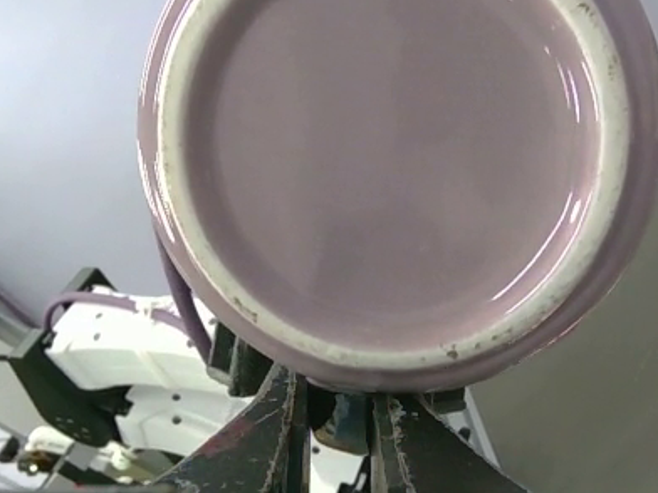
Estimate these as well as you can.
Question: Can you tell me whether the spot at (591,398) or the spot at (638,22) is closer to the camera? Use a full sentence.
Answer: Between the spot at (591,398) and the spot at (638,22), the one closer to the camera is the spot at (638,22).

Question: For my depth test, please say which of the spot at (645,285) and the spot at (554,190) is the farther object. Use a full sentence.
Answer: Checking the spot at (645,285) against the spot at (554,190), the farther from the camera turns out to be the spot at (645,285).

Question: Now find how far the spot at (304,111) is from the spot at (554,190). Use centimeters. Roughly is fine. Use a full sentence.
Answer: The direct distance between the spot at (554,190) and the spot at (304,111) works out to 4 centimetres.

Question: Can you tell how far the spot at (425,331) is from the camera (centimeters)? Roughly is fine. Use a full sentence.
Answer: The distance between the camera and the spot at (425,331) comes out to 10 centimetres.

